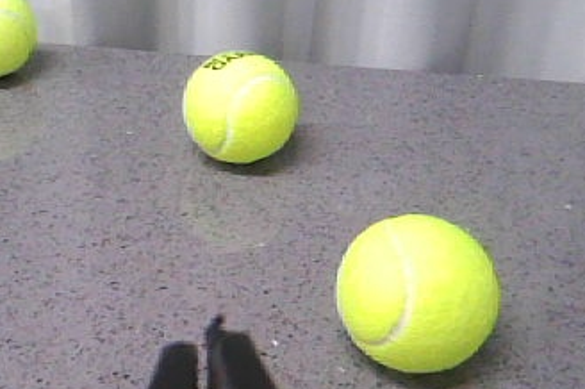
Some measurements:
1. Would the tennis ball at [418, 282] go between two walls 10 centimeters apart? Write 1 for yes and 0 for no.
1
